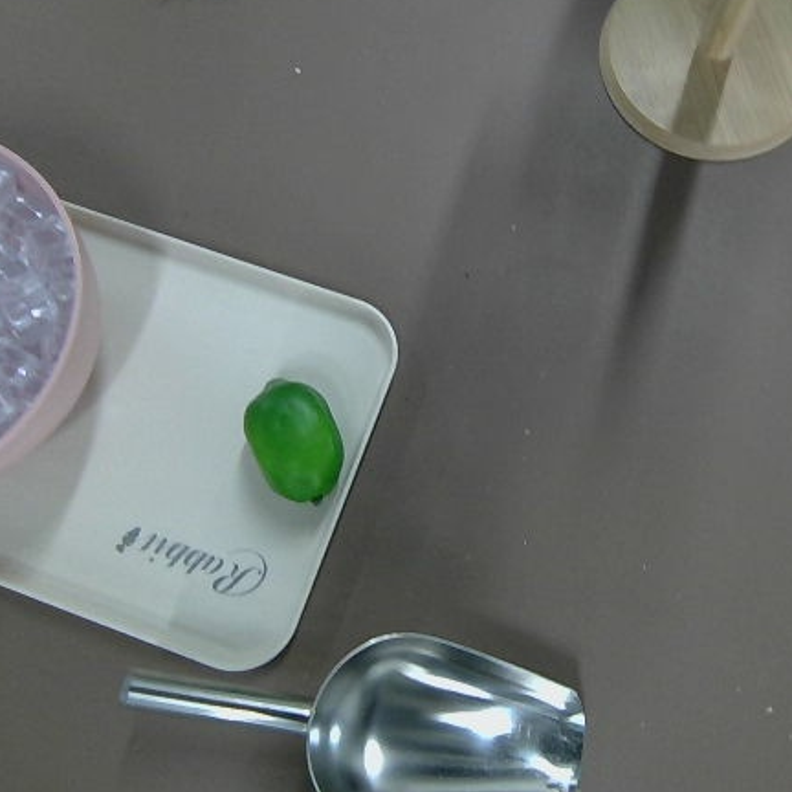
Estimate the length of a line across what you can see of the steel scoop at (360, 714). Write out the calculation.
Actual size: about 20.6 cm
Opposite edges: (186, 714), (583, 714)
Size in pixels = 583 - 186 = 397 px
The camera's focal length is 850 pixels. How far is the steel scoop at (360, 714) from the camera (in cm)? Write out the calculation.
Depth = focal length * actual size / size in pixels = 850 * 20.6 / 397 = 44.1 cm
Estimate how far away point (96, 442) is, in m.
0.51
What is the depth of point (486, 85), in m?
0.57
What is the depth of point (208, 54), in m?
0.57
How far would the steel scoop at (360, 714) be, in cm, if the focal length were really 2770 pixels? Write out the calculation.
Depth = focal length * actual size / size in pixels = 2770 * 20.6 / 397 = 143.7 cm
